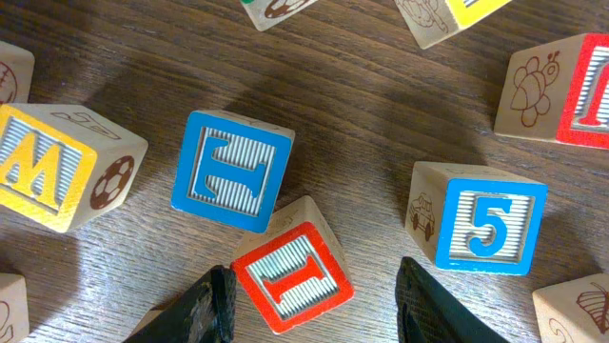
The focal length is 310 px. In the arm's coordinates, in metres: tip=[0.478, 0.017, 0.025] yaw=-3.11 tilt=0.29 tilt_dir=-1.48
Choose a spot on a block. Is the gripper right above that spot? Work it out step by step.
Block: at (70, 155)
Where the gripper would land: (301, 281)
Offset right in the picture ~ -0.069 m
Offset up in the picture ~ 0.038 m
Picture right, in the arm's axes = (cos(yaw), sin(yaw)) = (cos(-3.11), sin(-3.11)) = (-1.000, -0.032)
Picture up, in the arm's axes = (-sin(yaw), cos(yaw)) = (0.032, -1.000)
Move = offset right * picture right + offset up * picture up = -0.069 * (-1.000, -0.032) + 0.038 * (0.032, -1.000) = (0.070, -0.036) m
New position = tip + move = (0.478, 0.017) + (0.070, -0.036) = (0.548, -0.019) m
Length of the move = sqrt(0.070**2 + (-0.036)**2) = 0.079 m
Lined up (within 0.02 m)? 0.079 >= 0.02, so no
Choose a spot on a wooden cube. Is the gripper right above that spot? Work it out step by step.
Wooden cube: at (555, 96)
Where the gripper would land: (301, 281)
Offset right in the picture ~ 0.074 m
Offset up in the picture ~ 0.056 m
Picture right, in the arm's axes = (cos(yaw), sin(yaw)) = (cos(-3.11), sin(-3.11)) = (-1.000, -0.032)
Picture up, in the arm's axes = (-sin(yaw), cos(yaw)) = (0.032, -1.000)
Move = offset right * picture right + offset up * picture up = 0.074 * (-1.000, -0.032) + 0.056 * (0.032, -1.000) = (-0.072, -0.058) m
New position = tip + move = (0.478, 0.017) + (-0.072, -0.058) = (0.406, -0.041) m
Length of the move = sqrt((-0.072)**2 + (-0.058)**2) = 0.092 m
Lined up (within 0.02 m)? 0.092 >= 0.02, so no
